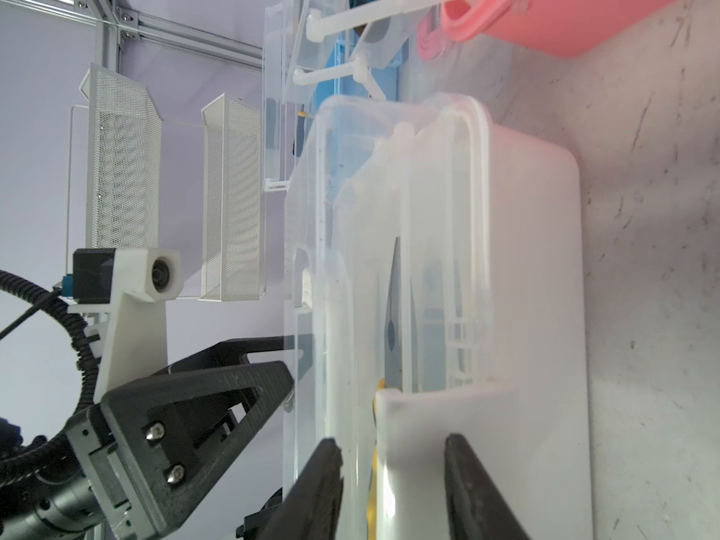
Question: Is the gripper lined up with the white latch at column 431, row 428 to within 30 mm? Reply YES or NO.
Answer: YES

